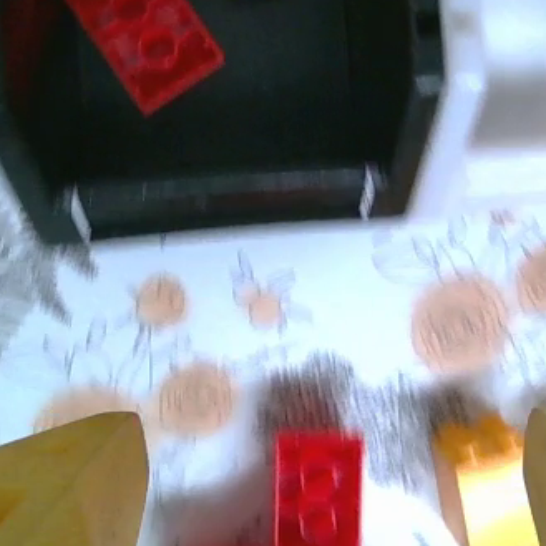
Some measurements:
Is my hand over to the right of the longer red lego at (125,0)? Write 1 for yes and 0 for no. 1
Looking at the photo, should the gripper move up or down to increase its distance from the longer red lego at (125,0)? Down
